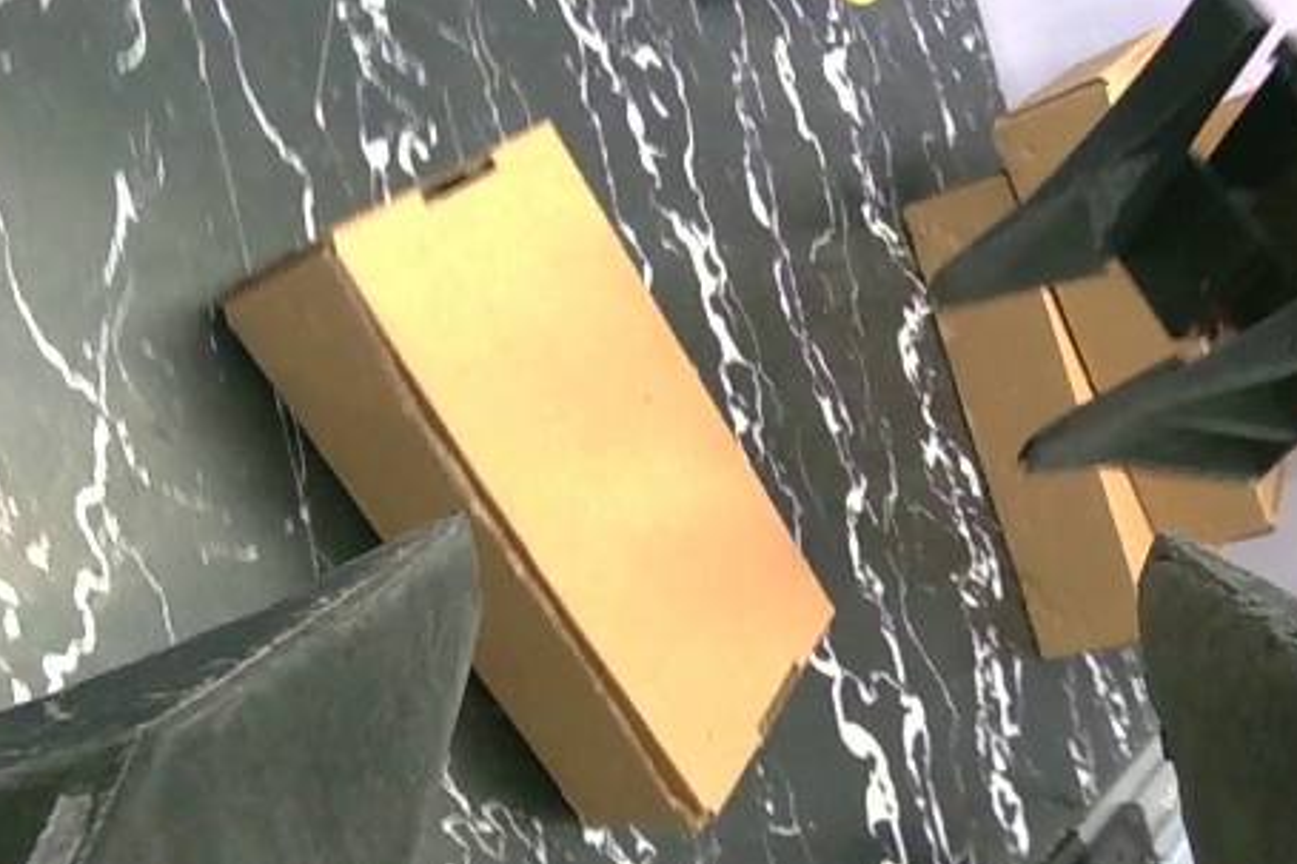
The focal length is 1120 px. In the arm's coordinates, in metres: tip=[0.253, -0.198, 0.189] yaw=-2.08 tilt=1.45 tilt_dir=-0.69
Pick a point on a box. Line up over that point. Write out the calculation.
Box: pixel (471, 349)
Where the gripper would land: (129, 714)
Error right in the image ≈ 0.031 m
Error up in the image ≈ 0.090 m
Image right, in the arm's axes = (cos(yaw), sin(yaw)) = (cos(-2.08), sin(-2.08)) = (-0.487, -0.873)
Image up, in the arm's axes = (-sin(yaw), cos(yaw)) = (0.873, -0.487)
Move = error right × image right + error up × image up = 0.031 × (-0.487, -0.873) + 0.090 × (0.873, -0.487) = (0.063, -0.071) m
New position = tip + move = (0.253, -0.198) + (0.063, -0.071) = (0.316, -0.269) m
Distance to move = √(0.063² + (-0.071)²) = 0.095 m
Lined up before moving (within 0.02 m)? 0.095 ≥ 0.02, so no
